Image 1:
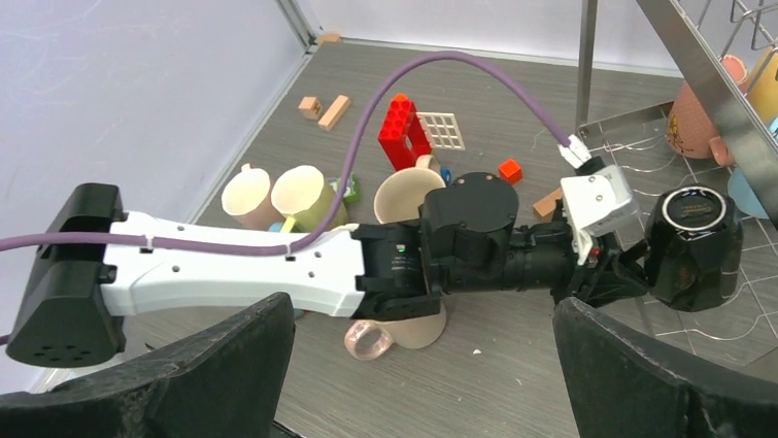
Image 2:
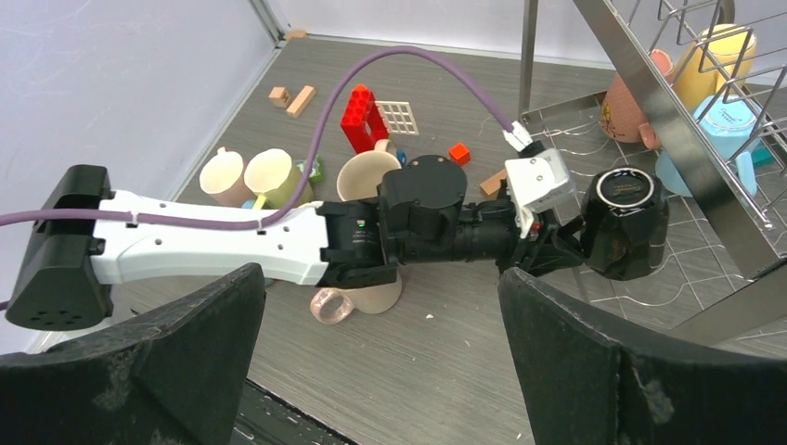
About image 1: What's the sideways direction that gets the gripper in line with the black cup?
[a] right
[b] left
a
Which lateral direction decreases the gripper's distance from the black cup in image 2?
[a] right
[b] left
a
